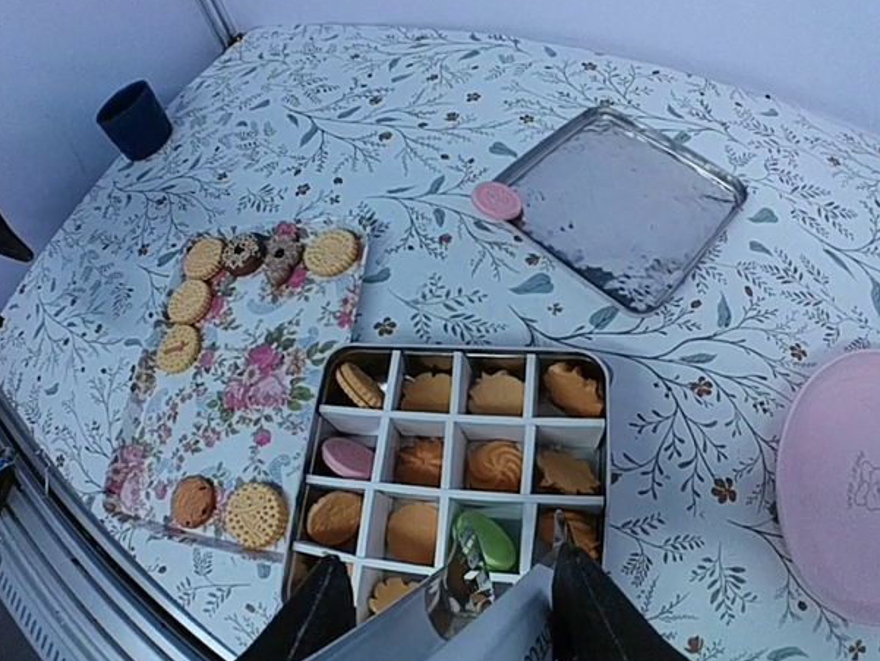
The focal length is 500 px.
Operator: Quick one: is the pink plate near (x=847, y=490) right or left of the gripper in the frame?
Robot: Right
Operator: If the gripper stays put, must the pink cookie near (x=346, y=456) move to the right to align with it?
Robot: Yes
